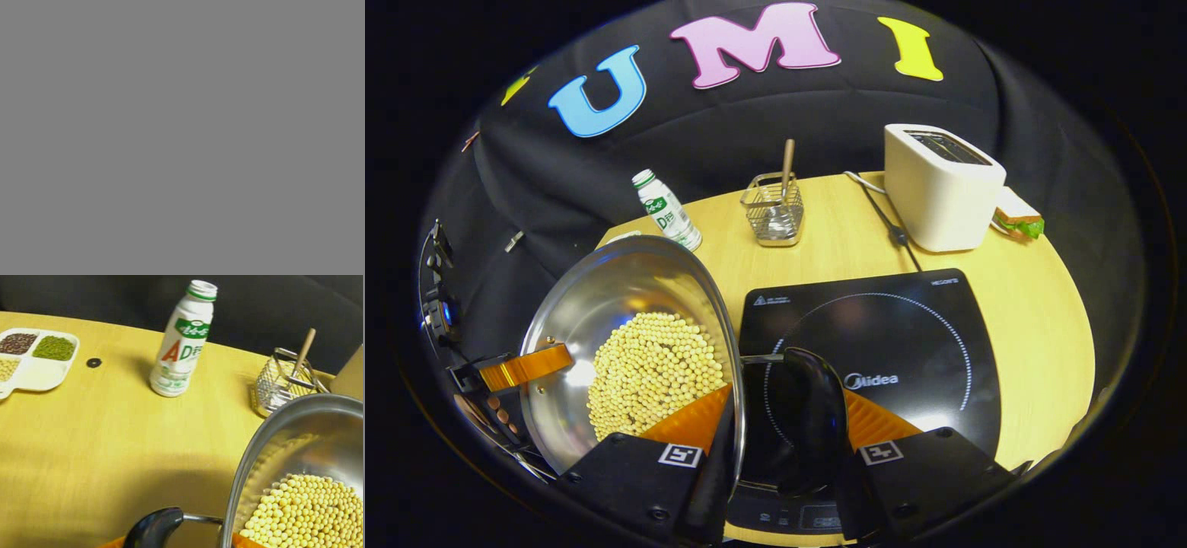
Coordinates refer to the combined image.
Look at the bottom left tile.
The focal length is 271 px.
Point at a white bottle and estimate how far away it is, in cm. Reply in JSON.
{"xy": [182, 339], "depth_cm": 35.7}
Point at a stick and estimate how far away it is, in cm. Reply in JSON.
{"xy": [306, 347], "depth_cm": 45.1}
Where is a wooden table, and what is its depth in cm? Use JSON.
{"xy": [15, 476], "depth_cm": 26.3}
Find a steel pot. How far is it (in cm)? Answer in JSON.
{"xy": [353, 443], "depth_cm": 22.3}
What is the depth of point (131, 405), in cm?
40.1
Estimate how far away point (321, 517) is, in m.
0.202
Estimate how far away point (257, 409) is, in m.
0.462
